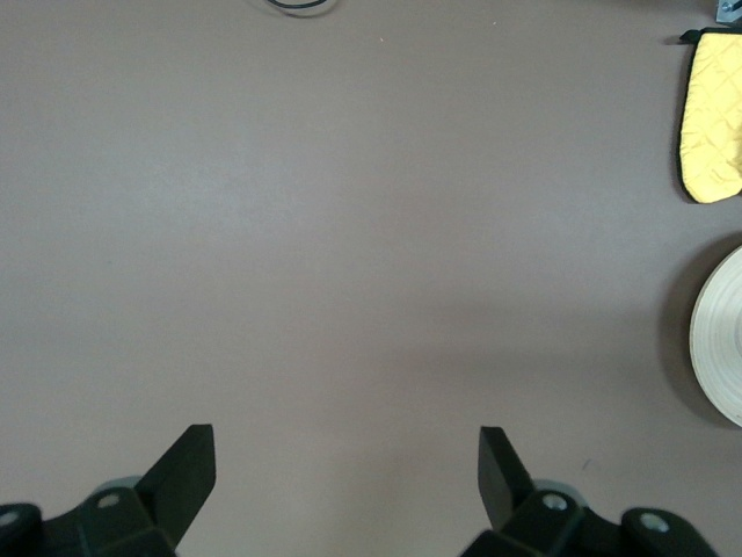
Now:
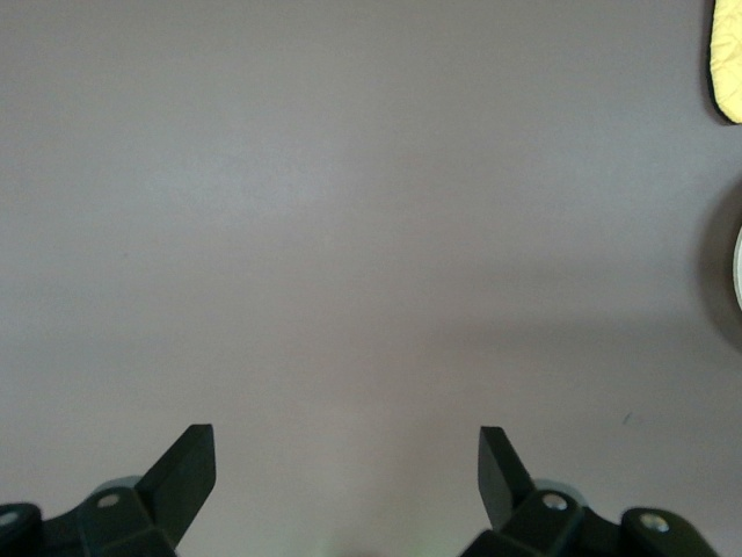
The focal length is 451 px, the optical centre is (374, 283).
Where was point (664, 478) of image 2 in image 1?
hidden
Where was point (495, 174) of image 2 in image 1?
[485, 223]
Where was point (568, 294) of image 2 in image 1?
[542, 342]
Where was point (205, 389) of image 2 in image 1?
[176, 407]
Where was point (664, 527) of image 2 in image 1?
on the gripper
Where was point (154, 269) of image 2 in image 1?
[138, 280]
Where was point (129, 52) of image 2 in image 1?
[140, 63]
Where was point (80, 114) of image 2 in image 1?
[80, 116]
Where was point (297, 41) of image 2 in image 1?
[310, 75]
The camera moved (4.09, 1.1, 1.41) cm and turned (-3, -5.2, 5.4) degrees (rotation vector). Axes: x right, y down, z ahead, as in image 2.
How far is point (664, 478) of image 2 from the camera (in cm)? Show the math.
In image 1: hidden, so can't triangulate
Depth by eye ~ 64.9 cm
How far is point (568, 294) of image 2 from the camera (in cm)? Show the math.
In image 1: (542, 342)
Lens distortion: small
Corrected for the turn = (542, 342) rotated by (3, 5.2, -5.4) degrees = (593, 301)
Disparity in x = 593 - 568 = 25 px
Pixels from centre = 593 - 374 = 219 px
Depth = (focal length * move right - pixels from centre * move ahead) / disparity = (451 * 4.09 - 219 * 1.41) / 25 = (1844.59 - 308.79) / 25 = 1535.8 / 25 = 61.4 cm
